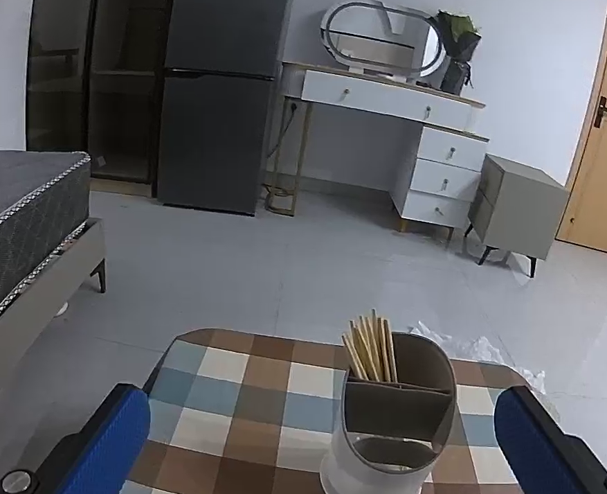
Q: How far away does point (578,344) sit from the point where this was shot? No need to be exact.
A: 1408 millimeters
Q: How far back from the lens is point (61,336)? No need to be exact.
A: 1041 millimeters
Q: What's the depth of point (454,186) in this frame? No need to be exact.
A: 1966 millimeters
